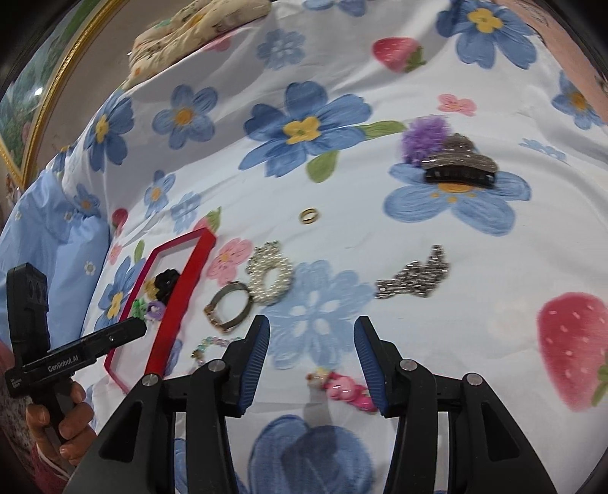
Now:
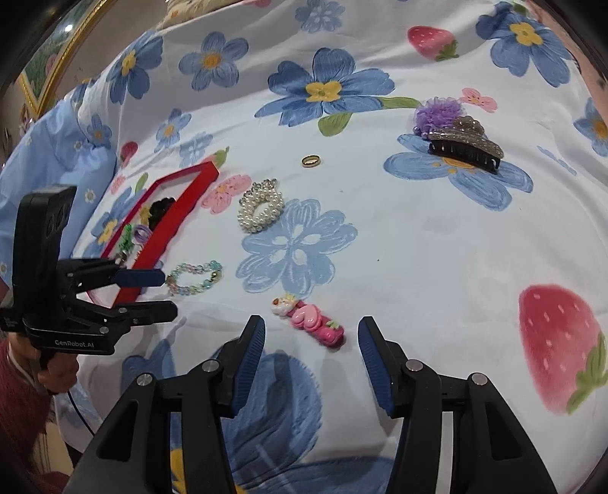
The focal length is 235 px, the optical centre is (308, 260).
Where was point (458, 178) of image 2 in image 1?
[460, 207]
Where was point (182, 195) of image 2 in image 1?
[186, 267]
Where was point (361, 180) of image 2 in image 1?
[365, 230]
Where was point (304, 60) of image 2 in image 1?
[277, 100]
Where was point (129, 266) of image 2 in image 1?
[149, 346]
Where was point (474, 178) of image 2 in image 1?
[475, 202]
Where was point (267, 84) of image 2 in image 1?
[244, 131]
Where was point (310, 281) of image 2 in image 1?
[338, 350]
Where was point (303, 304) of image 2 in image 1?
[336, 376]
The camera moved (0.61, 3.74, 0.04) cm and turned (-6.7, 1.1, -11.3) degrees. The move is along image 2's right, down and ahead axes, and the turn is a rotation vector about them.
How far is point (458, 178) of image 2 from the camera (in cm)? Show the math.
Match in image 1: (460, 207)
Lens distortion: too large to triangulate
Estimated depth ≈ 19.2 cm
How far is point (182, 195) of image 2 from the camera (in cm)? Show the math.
Match in image 1: (186, 267)
Lens distortion: too large to triangulate
Estimated depth ≈ 29.8 cm
